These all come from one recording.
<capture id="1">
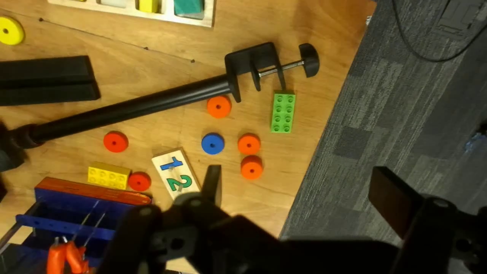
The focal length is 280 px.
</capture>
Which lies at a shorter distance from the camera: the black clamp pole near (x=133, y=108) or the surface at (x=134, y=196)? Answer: black clamp pole near (x=133, y=108)
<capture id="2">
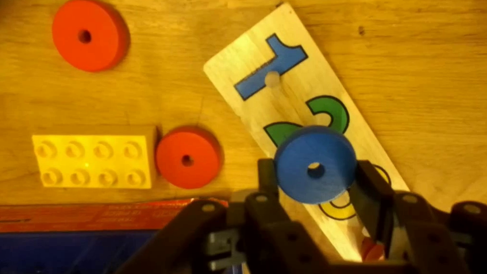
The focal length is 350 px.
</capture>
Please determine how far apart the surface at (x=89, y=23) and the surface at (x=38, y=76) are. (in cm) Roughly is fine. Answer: 5
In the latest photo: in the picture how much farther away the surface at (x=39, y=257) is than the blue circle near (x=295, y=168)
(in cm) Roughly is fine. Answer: 5
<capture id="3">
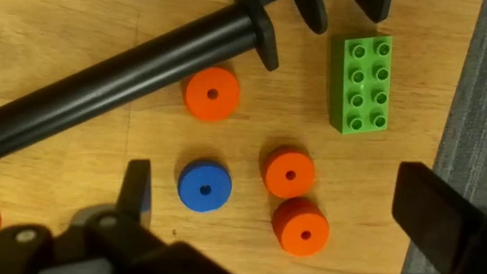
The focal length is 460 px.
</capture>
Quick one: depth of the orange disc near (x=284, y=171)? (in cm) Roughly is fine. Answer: 32
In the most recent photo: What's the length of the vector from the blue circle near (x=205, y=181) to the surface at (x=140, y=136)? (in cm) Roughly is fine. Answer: 5
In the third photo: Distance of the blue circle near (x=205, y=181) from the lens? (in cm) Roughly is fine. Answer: 31
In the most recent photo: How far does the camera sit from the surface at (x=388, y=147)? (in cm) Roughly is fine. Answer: 35
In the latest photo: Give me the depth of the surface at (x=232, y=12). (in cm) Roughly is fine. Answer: 24
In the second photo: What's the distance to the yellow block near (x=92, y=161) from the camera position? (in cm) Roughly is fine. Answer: 19
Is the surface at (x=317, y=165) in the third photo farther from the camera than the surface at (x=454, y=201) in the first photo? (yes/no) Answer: no
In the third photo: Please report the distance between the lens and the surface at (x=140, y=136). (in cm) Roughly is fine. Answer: 30
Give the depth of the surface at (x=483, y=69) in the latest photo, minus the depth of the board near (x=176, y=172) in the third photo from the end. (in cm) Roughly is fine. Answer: 85
